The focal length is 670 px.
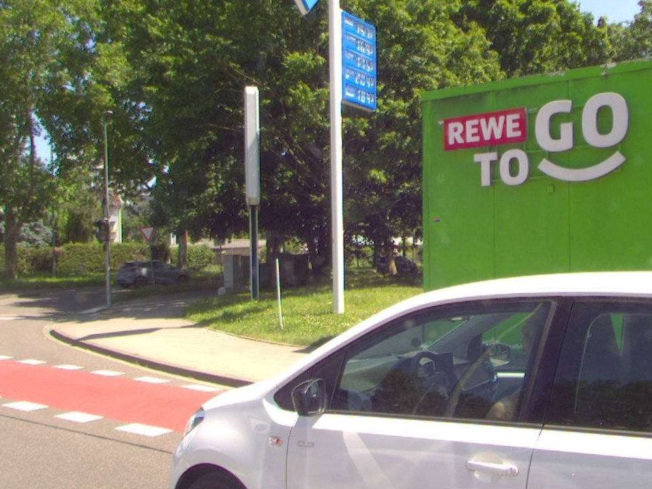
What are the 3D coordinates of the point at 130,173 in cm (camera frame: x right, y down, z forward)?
(-1248, -439, 4475)

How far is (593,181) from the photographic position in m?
8.62

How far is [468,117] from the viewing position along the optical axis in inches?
381

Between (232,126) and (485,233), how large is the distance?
15564 mm

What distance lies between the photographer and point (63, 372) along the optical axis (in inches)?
395

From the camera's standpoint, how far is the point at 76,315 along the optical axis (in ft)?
68.8

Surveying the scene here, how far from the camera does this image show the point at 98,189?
6742 centimetres

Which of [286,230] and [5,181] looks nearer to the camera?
[286,230]

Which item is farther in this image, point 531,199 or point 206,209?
point 206,209

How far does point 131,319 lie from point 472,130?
11093mm

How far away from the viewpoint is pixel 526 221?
9206mm

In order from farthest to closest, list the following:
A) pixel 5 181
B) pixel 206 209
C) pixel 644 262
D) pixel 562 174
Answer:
pixel 5 181 > pixel 206 209 > pixel 562 174 > pixel 644 262

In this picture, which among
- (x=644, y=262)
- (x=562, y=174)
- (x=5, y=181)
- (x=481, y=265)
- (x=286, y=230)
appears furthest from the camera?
(x=5, y=181)

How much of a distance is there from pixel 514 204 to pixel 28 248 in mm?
57179

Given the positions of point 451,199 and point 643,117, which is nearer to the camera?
point 643,117

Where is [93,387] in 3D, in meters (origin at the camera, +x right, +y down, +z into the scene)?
(-2.87, 1.71, 8.64)

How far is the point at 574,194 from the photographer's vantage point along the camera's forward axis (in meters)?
8.81

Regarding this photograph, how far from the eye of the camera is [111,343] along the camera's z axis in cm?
1263

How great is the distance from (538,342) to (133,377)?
7.79m

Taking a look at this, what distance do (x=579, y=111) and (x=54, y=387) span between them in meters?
7.62

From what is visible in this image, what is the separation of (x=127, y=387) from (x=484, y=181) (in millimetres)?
5508

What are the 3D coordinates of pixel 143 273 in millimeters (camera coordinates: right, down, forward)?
(-9905, 1517, 37898)

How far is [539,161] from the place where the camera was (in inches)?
359
